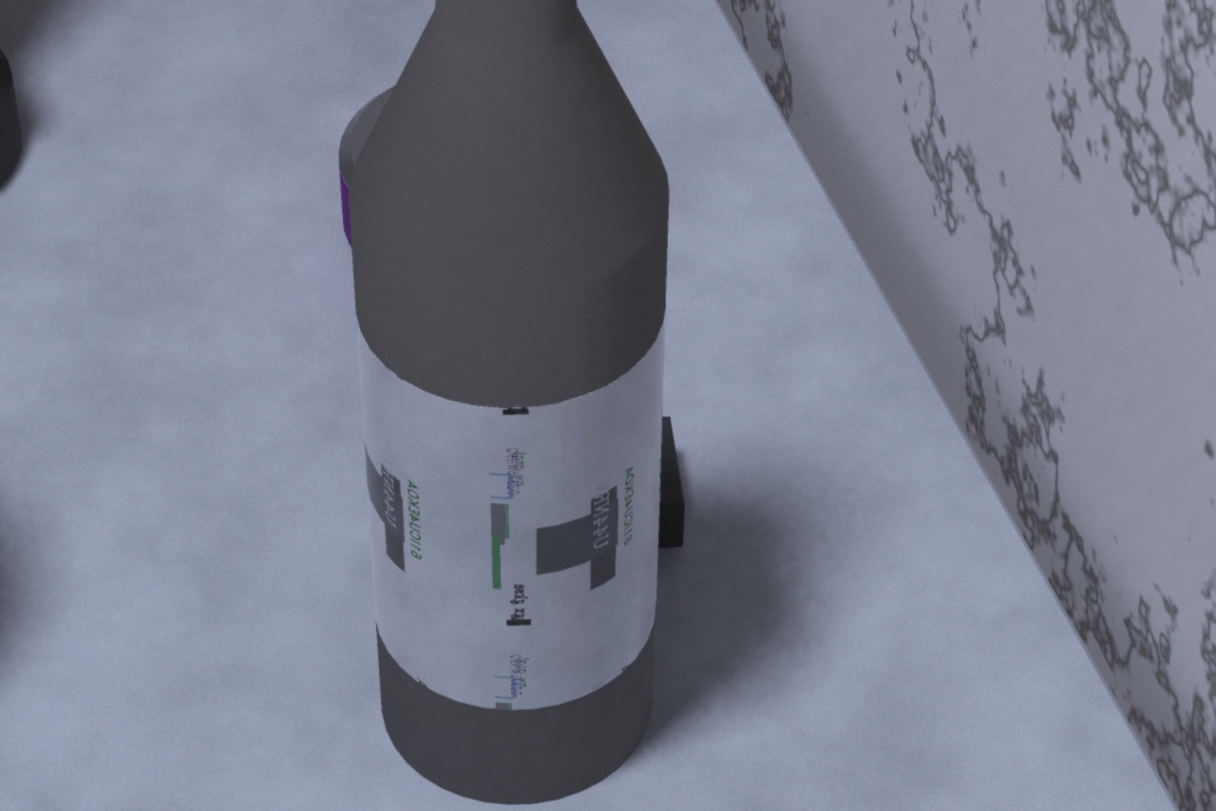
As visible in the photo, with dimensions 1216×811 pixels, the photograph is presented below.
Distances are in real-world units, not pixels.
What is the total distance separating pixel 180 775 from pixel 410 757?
0.063 metres

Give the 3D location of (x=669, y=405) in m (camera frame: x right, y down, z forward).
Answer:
(0.019, 0.000, 0.920)

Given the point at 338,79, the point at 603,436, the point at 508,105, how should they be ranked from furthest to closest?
the point at 338,79, the point at 603,436, the point at 508,105

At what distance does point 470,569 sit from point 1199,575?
0.666 ft

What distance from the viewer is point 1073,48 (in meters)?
0.813

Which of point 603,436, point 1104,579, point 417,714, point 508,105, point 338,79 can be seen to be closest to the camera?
point 508,105

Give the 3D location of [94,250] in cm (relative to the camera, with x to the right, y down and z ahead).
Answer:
(-16.7, -5.1, 96.9)

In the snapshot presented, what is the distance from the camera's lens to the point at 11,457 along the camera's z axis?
2.955 feet

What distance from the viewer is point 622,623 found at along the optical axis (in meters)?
0.775

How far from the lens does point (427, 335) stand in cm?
69.3

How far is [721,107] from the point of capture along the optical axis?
1.026 metres

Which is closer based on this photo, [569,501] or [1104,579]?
[569,501]

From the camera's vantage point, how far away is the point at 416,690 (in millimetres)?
790

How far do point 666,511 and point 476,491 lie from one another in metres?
0.150

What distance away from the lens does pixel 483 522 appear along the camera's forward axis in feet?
2.398

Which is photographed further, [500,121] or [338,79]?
[338,79]

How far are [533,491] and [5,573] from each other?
0.215 meters

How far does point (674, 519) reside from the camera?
868mm

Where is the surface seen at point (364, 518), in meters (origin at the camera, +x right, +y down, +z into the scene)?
(-0.072, 0.034, 0.884)

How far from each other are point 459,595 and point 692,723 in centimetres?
10.6

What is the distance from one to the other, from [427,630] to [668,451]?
0.135m

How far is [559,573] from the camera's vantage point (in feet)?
2.447
